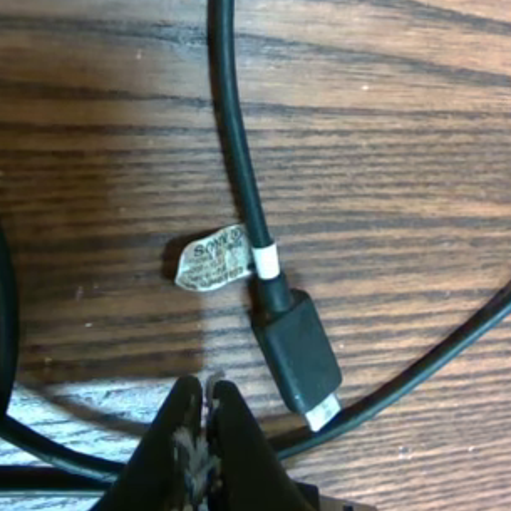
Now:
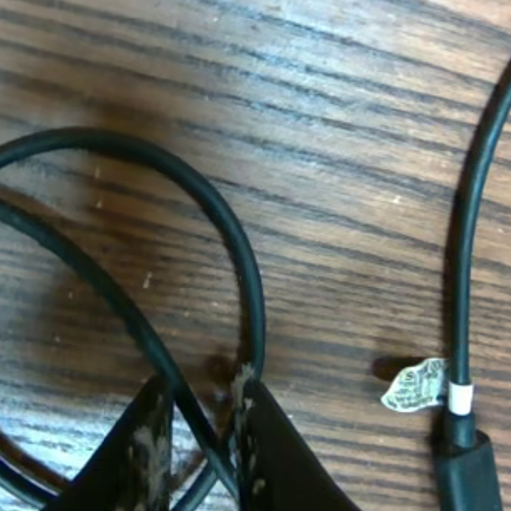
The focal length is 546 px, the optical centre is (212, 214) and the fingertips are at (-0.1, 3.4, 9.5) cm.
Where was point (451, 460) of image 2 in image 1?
[268, 328]
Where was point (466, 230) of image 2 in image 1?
[226, 72]
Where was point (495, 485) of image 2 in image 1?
[323, 340]
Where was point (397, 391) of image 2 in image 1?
[189, 270]
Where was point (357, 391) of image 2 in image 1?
[156, 280]
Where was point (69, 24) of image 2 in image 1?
out of view
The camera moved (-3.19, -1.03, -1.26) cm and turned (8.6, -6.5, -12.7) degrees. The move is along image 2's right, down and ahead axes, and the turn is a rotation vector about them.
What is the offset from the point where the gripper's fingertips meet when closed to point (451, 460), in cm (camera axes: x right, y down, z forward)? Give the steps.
Match in image 1: (268, 328)
Lens distortion: small
Corrected for the turn = (268, 328) rotated by (-8.6, 6.5, 12.7) degrees = (297, 436)
Shift in x = 297 - 451 = -154 px
Pixels from centre = 297 - 212 = 85 px
Depth = (focal length * move right - pixels from centre * move ahead) / shift = (546 * (-3.19) - 85 * (-1.26)) / (-154) = (-1741.74 - (-107.1)) / (-154) = -1634.64 / (-154) = 10.6 cm
Right of the camera = (x - centre x) * depth / focal length = (451 - 212) * 10.6 / 546 = 4.6 cm
Down from the camera = (y - centre y) * depth / focal length = (460 - 214) * 10.6 / 546 = 4.8 cm
From the fingertips = (right, down, depth) - fingertips = (4.6, 4.8, 10.6) - (-0.1, 3.4, 9.5) = (4.7, 1.4, 1.1) cm
Between the fingers? maybe
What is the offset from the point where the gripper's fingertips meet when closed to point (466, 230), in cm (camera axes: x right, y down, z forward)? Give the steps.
Match in image 1: (226, 72)
Lens distortion: small
Corrected for the turn = (226, 72) rotated by (-8.6, 6.5, 12.7) degrees = (308, 168)
Shift in x = 308 - 466 = -158 px
Pixels from centre = 308 - 212 = 96 px
Depth = (focal length * move right - pixels from centre * move ahead) / shift = (546 * (-3.19) - 96 * (-1.26)) / (-158) = (-1741.74 - (-120.96)) / (-158) = -1620.78 / (-158) = 10.3 cm
Right of the camera = (x - centre x) * depth / focal length = (466 - 212) * 10.3 / 546 = 4.8 cm
Down from the camera = (y - centre y) * depth / focal length = (230 - 214) * 10.3 / 546 = 0.3 cm
From the fingertips = (right, down, depth) - fingertips = (4.8, 0.3, 10.3) - (-0.1, 3.4, 9.5) = (4.9, -3.1, 0.8) cm
Between the fingers? no
